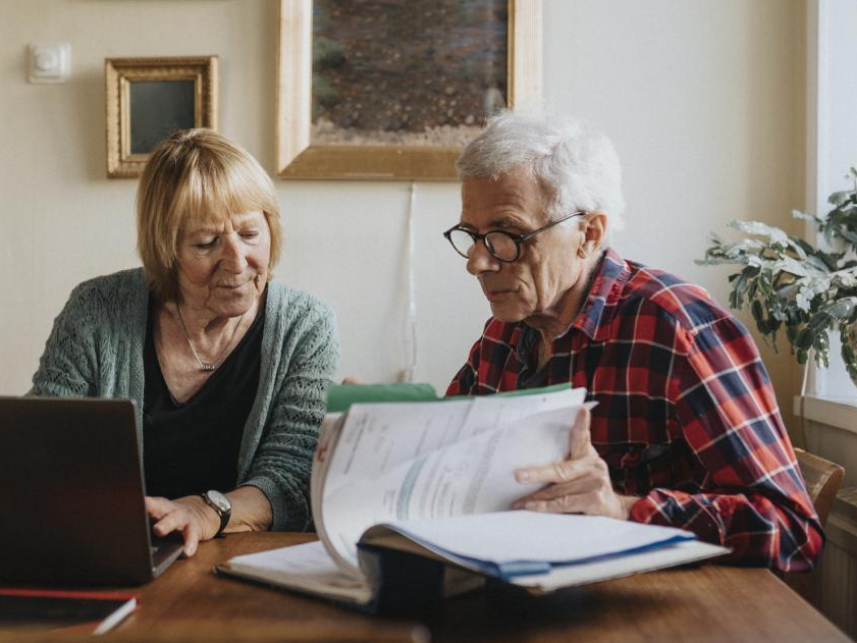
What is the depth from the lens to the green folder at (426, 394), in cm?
83.3
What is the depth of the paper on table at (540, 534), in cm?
83.9
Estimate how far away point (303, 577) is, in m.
0.935
